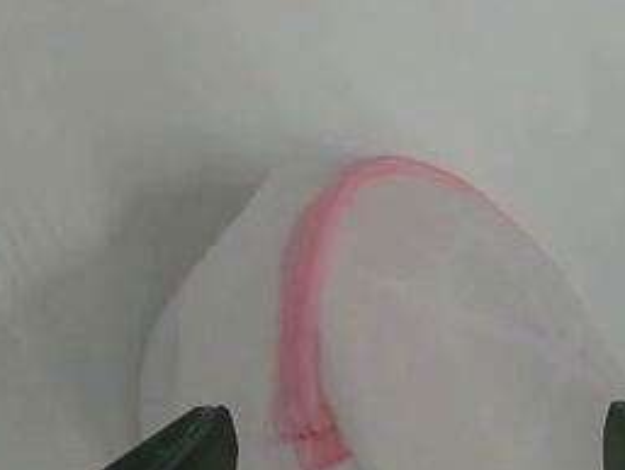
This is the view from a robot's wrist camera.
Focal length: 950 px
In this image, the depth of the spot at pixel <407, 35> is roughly 40.2 cm.
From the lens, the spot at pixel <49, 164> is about 30.5 cm away.
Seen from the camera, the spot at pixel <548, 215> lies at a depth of 43.7 cm.
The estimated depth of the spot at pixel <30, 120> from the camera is 30.4 cm.
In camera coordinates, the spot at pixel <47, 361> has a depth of 29.5 cm.
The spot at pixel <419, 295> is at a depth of 21.1 cm.
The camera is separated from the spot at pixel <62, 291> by 30.1 cm.
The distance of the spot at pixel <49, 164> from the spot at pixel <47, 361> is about 6.1 cm.
